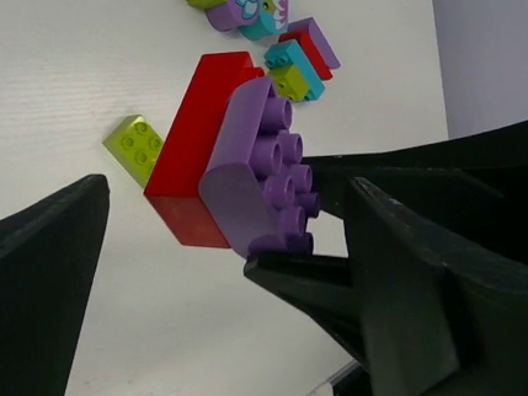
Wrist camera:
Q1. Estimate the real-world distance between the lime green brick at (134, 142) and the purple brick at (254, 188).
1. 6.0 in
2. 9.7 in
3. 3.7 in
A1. 2. 9.7 in

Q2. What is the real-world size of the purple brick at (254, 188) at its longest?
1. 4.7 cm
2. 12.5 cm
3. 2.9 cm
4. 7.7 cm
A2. 1. 4.7 cm

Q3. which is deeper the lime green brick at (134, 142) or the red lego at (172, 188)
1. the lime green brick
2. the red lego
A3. 1. the lime green brick

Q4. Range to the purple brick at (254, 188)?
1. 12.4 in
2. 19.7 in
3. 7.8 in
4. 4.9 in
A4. 4. 4.9 in

